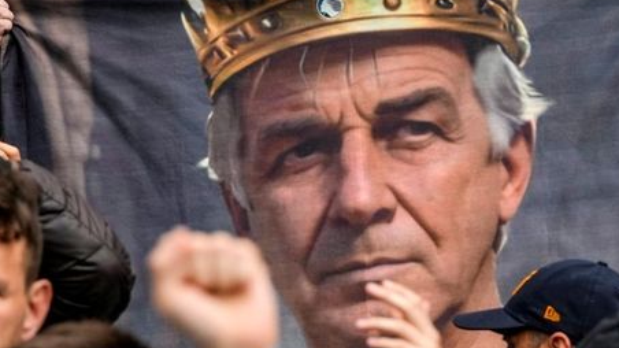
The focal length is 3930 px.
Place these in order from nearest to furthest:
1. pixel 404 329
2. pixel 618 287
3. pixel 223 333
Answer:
pixel 223 333 < pixel 404 329 < pixel 618 287

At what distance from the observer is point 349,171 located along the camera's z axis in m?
12.0

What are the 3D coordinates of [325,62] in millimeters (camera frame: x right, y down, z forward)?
(49, -344, 12125)

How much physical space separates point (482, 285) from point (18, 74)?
1.60m

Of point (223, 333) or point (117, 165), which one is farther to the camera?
point (117, 165)

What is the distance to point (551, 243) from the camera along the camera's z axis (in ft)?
40.3

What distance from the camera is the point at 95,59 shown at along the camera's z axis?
12390 millimetres

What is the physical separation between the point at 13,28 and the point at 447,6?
1365mm

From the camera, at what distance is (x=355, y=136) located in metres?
12.0

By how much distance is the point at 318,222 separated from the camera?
12.0 meters

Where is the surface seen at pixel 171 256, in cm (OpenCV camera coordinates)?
(-22, 13, 624)

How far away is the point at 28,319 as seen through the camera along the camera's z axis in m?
9.17

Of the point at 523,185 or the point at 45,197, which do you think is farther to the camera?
the point at 523,185

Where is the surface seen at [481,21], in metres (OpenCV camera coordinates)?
(0.54, -0.48, 12.35)

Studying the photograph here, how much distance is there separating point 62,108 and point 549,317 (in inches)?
89.3

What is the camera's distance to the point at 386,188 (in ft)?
39.5

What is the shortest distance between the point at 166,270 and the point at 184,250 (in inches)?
2.0

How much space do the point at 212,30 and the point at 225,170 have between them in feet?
1.55

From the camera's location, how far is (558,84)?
1236 centimetres

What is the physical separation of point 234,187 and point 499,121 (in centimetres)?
86

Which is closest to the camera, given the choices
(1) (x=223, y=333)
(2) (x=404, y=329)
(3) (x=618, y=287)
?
(1) (x=223, y=333)

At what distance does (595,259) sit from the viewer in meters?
12.2

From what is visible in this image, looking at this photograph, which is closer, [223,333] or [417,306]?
[223,333]
